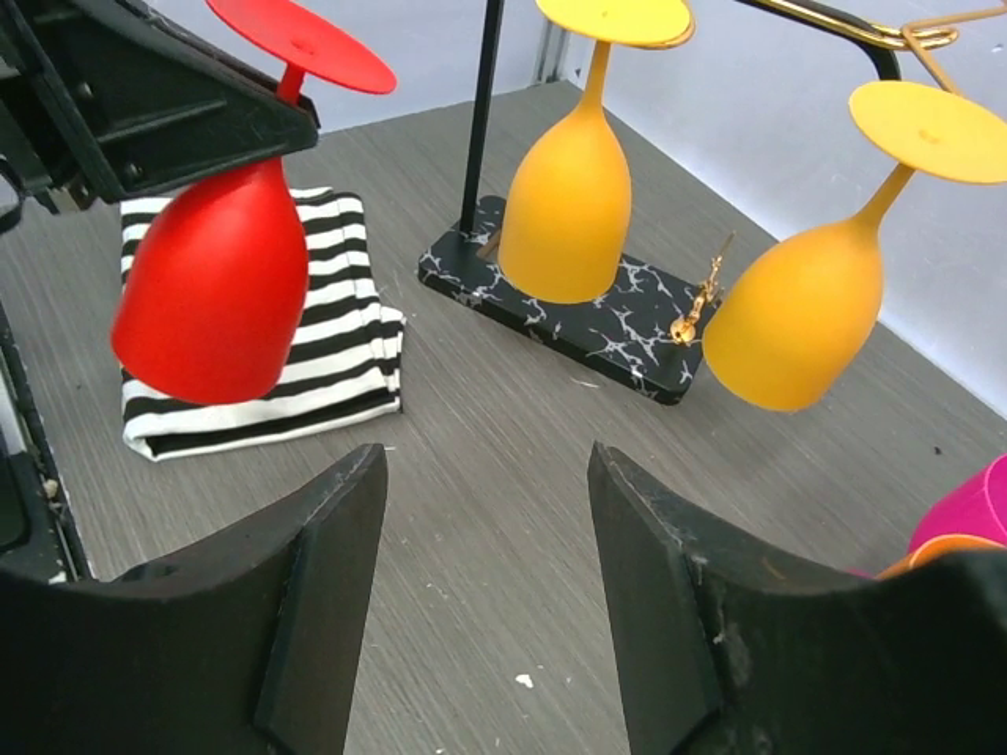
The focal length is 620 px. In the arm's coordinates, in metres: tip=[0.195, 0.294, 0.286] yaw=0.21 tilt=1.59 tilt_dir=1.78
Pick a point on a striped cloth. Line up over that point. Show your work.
Striped cloth: pixel (340, 376)
Spot straight below the gripper: (427, 720)
Gap right in the image ≈ -0.084 m
Gap up in the image ≈ 0.231 m
Image right, in the arm's axes = (cos(yaw), sin(yaw)) = (cos(0.21), sin(0.21)) = (0.978, 0.208)
Image up, in the arm's axes = (-sin(yaw), cos(yaw)) = (-0.208, 0.978)
Move = gap right × image right + gap up × image up = -0.084 × (0.978, 0.208) + 0.231 × (-0.208, 0.978) = (-0.130, 0.208) m
Goal = tip + move = (0.195, 0.294) + (-0.130, 0.208) = (0.065, 0.502) m
Length of the move = √((-0.130)² + 0.208²) = 0.245 m
Already lined up (within 0.02 m)? 0.245 ≥ 0.02, so no
